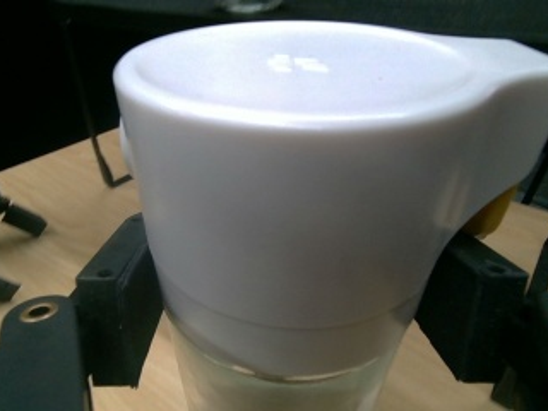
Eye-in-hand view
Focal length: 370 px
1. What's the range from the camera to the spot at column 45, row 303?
0.063 meters.
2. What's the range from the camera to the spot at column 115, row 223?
0.327 meters.
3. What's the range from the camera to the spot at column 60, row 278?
0.267 meters.
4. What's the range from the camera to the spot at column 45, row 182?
0.376 meters.
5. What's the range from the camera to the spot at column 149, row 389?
0.200 meters.
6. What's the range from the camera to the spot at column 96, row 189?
0.371 meters.
